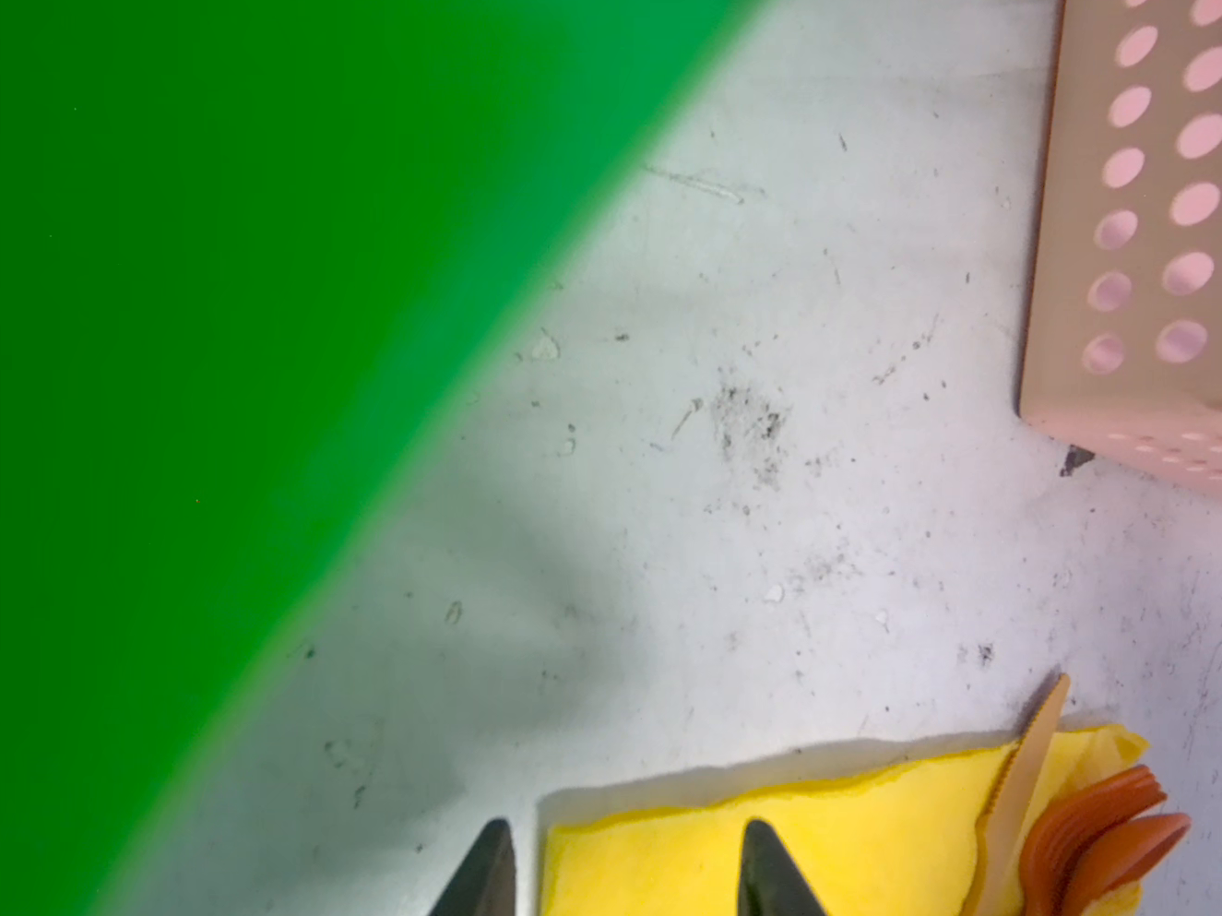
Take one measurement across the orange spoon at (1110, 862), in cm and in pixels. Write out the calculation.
Physical size: about 4.4 cm
Opposite edges: (1064, 891), (1187, 815)
Apparent size = sqrt((1187 - 1064)^2 + (891 - 815)^2) = 145 px
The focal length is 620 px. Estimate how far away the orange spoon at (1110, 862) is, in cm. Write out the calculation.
Distance from the camera = focal length * physical size / apparent size = 620 * 4.4 / 145 = 18.8 cm
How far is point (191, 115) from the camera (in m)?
0.087
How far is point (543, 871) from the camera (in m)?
0.114
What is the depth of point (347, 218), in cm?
9.6
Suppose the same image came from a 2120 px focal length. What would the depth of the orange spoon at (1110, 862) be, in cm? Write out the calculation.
Distance from the camera = focal length * physical size / apparent size = 2120 * 4.4 / 145 = 64.3 cm
